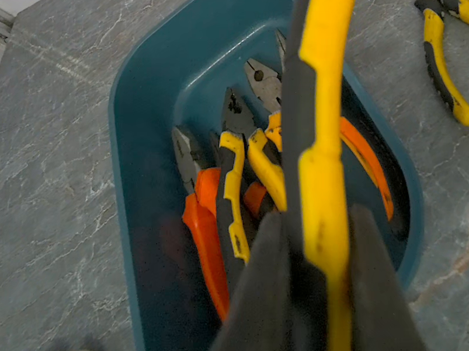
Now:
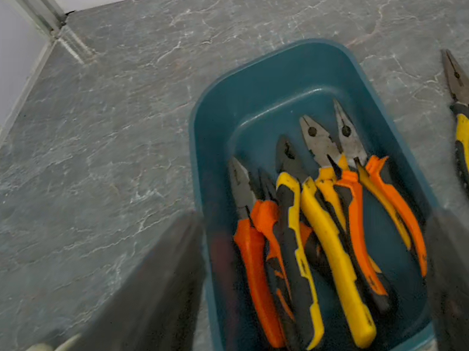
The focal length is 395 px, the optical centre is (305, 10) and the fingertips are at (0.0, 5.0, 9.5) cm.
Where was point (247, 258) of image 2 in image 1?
[198, 237]
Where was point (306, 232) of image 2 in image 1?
[259, 193]
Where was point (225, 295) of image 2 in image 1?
[180, 285]
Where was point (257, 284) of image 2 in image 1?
[210, 265]
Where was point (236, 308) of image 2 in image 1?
[191, 297]
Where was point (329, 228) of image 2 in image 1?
[280, 185]
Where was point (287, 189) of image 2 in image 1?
[227, 151]
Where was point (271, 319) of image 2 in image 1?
[225, 301]
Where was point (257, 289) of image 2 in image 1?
[210, 270]
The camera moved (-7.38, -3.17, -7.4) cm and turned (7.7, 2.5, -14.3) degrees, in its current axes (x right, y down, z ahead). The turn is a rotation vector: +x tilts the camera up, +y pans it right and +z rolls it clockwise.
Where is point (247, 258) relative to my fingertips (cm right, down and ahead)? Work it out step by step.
Match in image 1: (198, 237)
Lens distortion: small
With the camera's turn undone = (198, 237) rotated by (-7.7, -2.5, 14.3) degrees = (103, 277)
Shift in x = 103 - 247 = -144 px
Pixels from centre = 103 - 305 = -202 px
Depth = (focal length * move right - pixels from centre * move ahead) / shift = (395 * (-7.38) - (-202) * (-7.4)) / (-144) = (-2915.1 - 1494.8) / (-144) = -4409.9 / (-144) = 30.6 cm
Right of the camera ≈ -4.5 cm
Down from the camera ≈ 18.0 cm
From the fingertips = (right, down, depth) - fingertips = (-4.5, 18.0, 30.6) - (0.0, 5.0, 9.5) = (-4.5, 13.0, 21.1) cm
Between the fingers? no
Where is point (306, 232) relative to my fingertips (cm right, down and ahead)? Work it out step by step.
Match in image 1: (259, 193)
Lens distortion: small
With the camera's turn undone = (259, 193) rotated by (-7.7, -2.5, 14.3) degrees = (183, 242)
Shift in x = 183 - 306 = -123 px
Pixels from centre = 183 - 305 = -122 px
Depth = (focal length * move right - pixels from centre * move ahead) / shift = (395 * (-7.38) - (-122) * (-7.4)) / (-123) = (-2915.1 - 902.8) / (-123) = -3817.9 / (-123) = 31.0 cm
Right of the camera ≈ 0.0 cm
Down from the camera ≈ 16.3 cm
From the fingertips = (right, down, depth) - fingertips = (0.0, 16.3, 31.0) - (0.0, 5.0, 9.5) = (0.0, 11.3, 21.5) cm
Between the fingers? no
